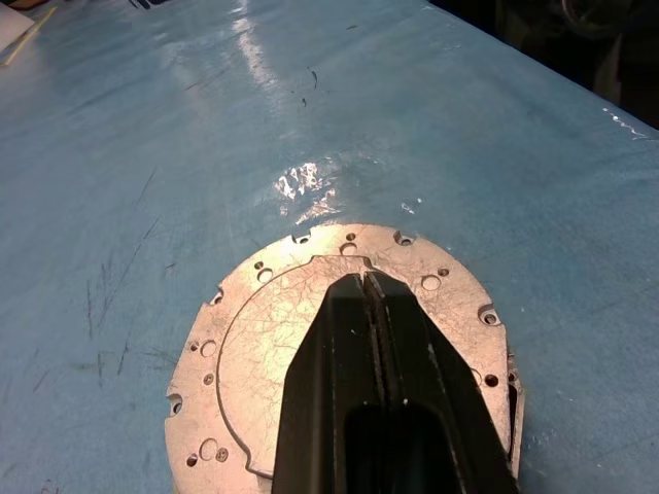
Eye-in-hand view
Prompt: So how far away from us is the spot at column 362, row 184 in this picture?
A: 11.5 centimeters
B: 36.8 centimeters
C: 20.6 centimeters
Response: C

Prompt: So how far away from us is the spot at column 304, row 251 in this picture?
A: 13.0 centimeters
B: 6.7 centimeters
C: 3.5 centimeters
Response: A

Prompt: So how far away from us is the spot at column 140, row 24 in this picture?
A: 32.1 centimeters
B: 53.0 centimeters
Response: B

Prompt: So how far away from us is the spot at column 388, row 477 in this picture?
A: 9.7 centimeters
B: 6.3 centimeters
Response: B

